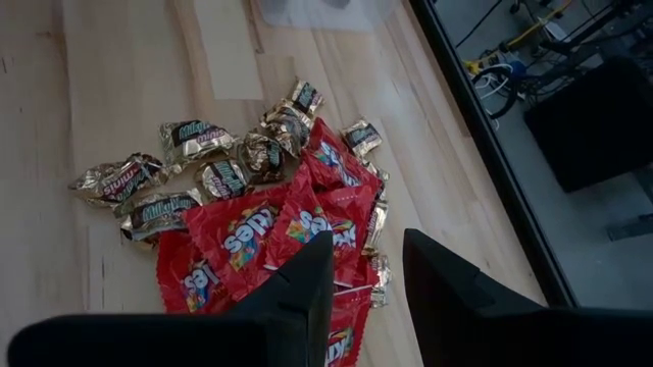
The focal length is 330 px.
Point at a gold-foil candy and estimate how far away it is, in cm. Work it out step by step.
Pixel: (361, 137)
Endpoints: (352, 125), (370, 150)
Span in the image = sqrt((370 - 352)**2 + (150 - 125)**2) = 31 px
Physical span ~ 2.8 cm
Distance from the camera = focal length * physical span / span in the image = 330 * 2.8 / 31 = 29.8 cm
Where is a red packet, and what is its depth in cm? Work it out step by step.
Pixel: (194, 290)
Endpoints: (161, 294), (208, 262)
Span in the image = sqrt((208 - 161)**2 + (294 - 262)**2) = 57 px
Physical span ~ 3.2 cm
Distance from the camera = focal length * physical span / span in the image = 330 * 3.2 / 57 = 18.5 cm
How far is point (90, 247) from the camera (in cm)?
18.8
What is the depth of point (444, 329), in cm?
7.2
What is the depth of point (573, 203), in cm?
210.9
